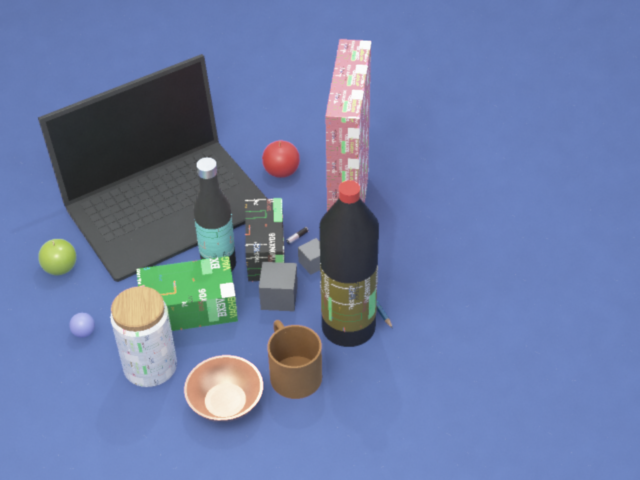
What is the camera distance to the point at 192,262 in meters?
1.778

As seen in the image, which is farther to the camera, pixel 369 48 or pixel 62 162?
pixel 62 162

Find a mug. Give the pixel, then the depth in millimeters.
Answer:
(294, 352), 1714 millimeters

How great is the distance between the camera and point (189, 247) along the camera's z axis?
1.881m

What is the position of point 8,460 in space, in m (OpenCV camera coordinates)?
(-0.459, 0.325, 1.604)

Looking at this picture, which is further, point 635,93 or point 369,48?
point 635,93

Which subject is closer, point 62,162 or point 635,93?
point 62,162

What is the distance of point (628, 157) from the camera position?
6.659 ft

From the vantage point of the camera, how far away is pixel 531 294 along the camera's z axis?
1806mm

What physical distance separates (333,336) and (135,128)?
1.763ft

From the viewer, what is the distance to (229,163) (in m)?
2.018

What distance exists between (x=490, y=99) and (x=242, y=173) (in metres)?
0.525

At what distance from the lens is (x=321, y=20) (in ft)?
7.675

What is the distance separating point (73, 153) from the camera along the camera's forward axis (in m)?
1.895

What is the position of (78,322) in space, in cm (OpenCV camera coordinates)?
(-38.4, 13.1, 173.2)

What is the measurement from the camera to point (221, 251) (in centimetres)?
180.1

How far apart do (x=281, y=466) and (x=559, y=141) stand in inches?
34.11

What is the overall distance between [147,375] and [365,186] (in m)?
0.538
